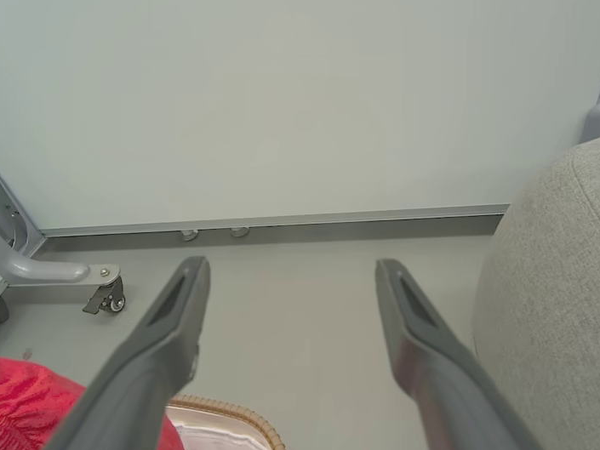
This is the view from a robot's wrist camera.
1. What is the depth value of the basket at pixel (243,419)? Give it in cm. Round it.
38
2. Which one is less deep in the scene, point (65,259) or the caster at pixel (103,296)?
caster at pixel (103,296)
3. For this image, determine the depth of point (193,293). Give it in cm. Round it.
9
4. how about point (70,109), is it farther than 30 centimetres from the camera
yes
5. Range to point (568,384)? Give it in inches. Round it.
9
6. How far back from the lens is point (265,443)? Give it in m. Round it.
0.36
